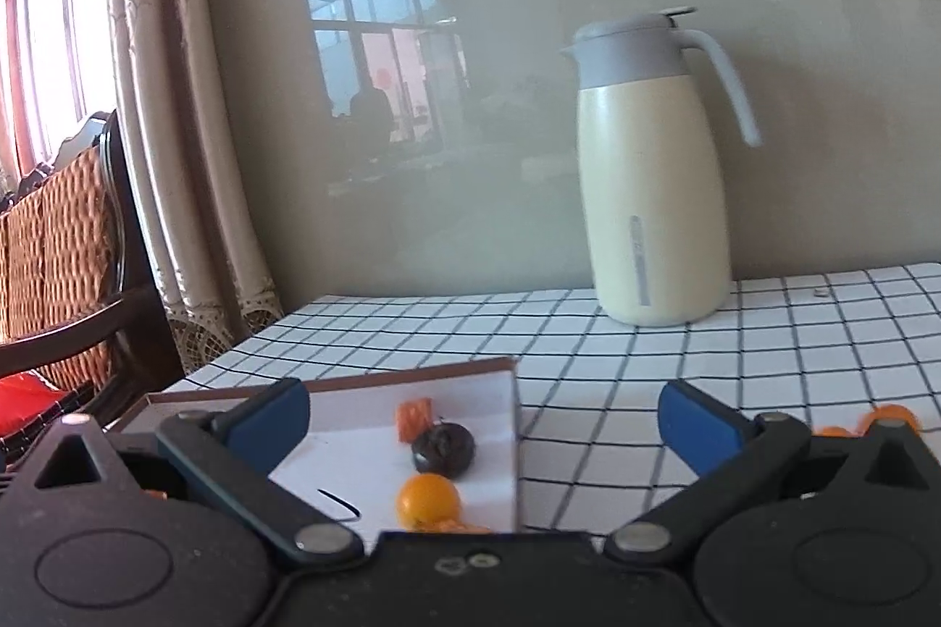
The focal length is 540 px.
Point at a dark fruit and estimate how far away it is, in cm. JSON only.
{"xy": [444, 449], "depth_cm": 31.7}
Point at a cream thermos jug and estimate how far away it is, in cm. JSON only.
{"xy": [649, 164], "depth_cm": 42.8}
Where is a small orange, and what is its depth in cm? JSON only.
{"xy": [427, 498], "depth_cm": 26.3}
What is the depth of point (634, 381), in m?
0.390
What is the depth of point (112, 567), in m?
0.041
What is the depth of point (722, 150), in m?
0.506
